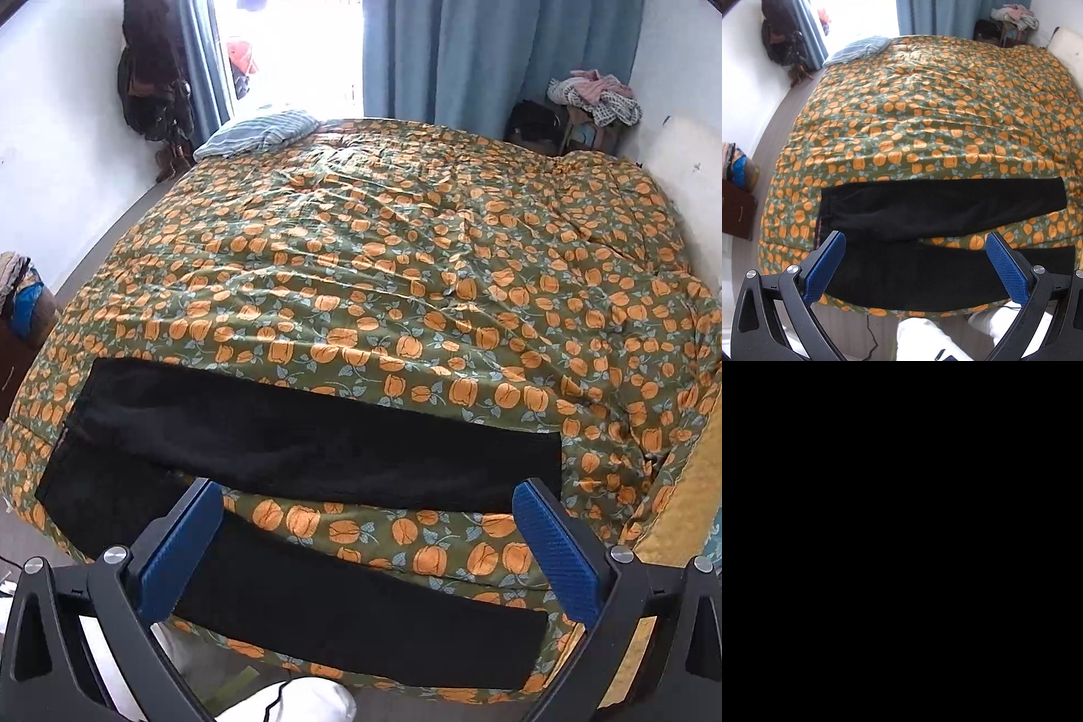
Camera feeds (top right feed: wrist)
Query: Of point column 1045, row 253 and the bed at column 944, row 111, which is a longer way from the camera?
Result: the bed at column 944, row 111
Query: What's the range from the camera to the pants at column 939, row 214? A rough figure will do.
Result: 19 inches
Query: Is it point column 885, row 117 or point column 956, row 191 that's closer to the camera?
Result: point column 956, row 191
